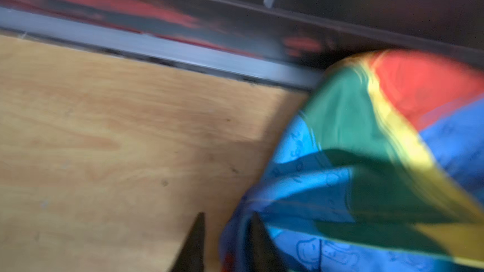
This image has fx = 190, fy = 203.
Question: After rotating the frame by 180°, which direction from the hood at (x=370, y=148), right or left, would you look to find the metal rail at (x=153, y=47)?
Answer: Right

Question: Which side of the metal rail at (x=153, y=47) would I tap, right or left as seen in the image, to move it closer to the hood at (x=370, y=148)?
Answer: Left

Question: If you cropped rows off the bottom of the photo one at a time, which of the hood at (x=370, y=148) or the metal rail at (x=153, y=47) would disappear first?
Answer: The hood

